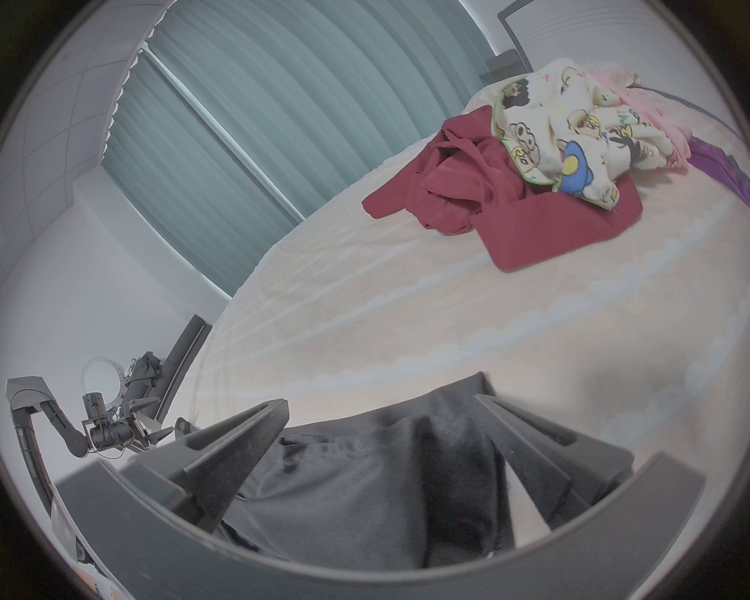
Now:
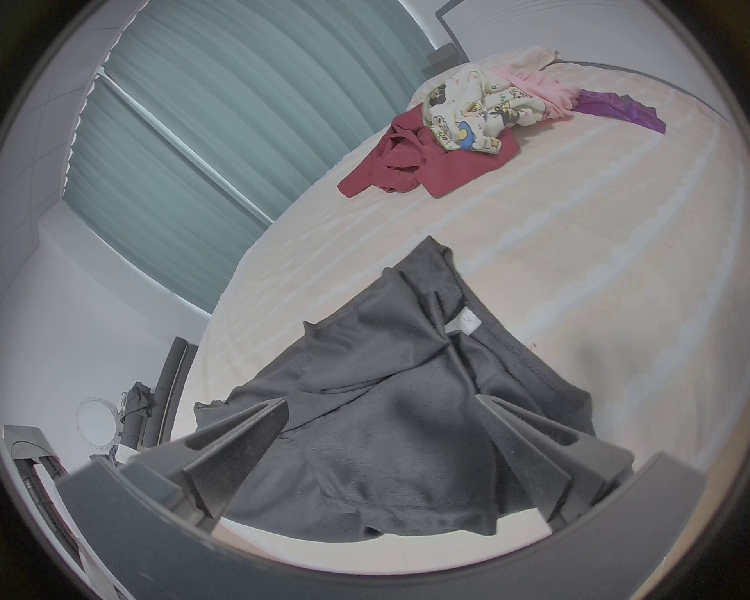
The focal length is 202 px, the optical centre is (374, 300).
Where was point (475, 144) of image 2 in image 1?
[589, 190]
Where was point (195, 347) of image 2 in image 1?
[209, 329]
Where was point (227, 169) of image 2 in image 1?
[263, 159]
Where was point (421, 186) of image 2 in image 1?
[476, 235]
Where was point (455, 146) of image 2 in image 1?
[542, 180]
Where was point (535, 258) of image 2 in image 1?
out of view
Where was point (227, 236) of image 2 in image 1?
[257, 227]
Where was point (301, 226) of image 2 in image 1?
[319, 240]
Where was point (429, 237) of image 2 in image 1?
[477, 380]
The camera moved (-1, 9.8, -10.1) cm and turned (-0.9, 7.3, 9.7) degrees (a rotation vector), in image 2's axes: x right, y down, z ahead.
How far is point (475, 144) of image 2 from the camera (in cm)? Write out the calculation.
Same point in image 1: (589, 190)
Lens distortion: too large to triangulate
Depth by eye ≈ 19.9 cm
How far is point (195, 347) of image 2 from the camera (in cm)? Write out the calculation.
Same point in image 1: (209, 329)
Lens distortion: too large to triangulate
Depth by eye ≈ 173.3 cm
